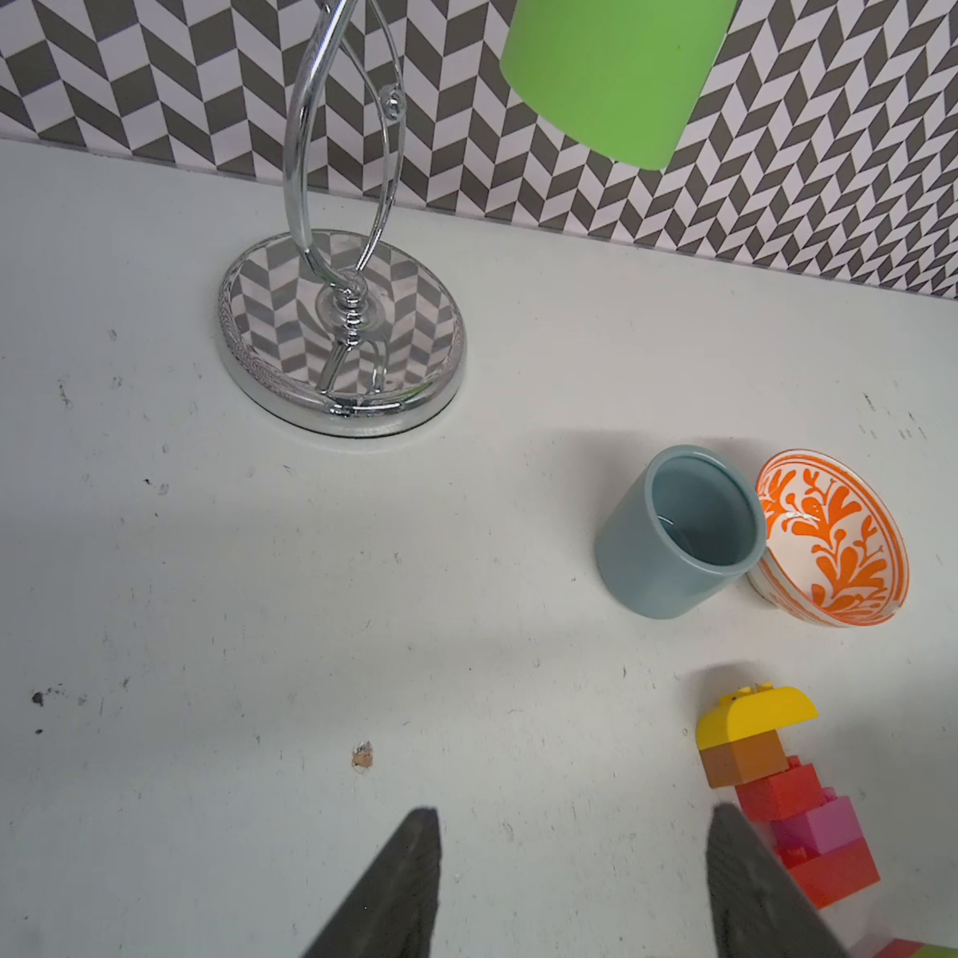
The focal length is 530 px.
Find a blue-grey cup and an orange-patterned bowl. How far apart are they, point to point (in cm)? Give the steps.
Blue-grey cup: pixel (652, 553), depth ≈ 28.5 cm
Orange-patterned bowl: pixel (833, 570), depth ≈ 37.7 cm
Gap across the image ≈ 14.4 cm
Depth gap = 37.7 − 28.5 = 9.2 cm
Straight-line distance = √(gap across the image² + depth gap²) = √(14.4² + 9.2²) = 17.1 cm
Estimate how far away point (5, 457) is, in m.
0.26
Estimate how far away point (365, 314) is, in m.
0.33
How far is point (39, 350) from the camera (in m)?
0.28
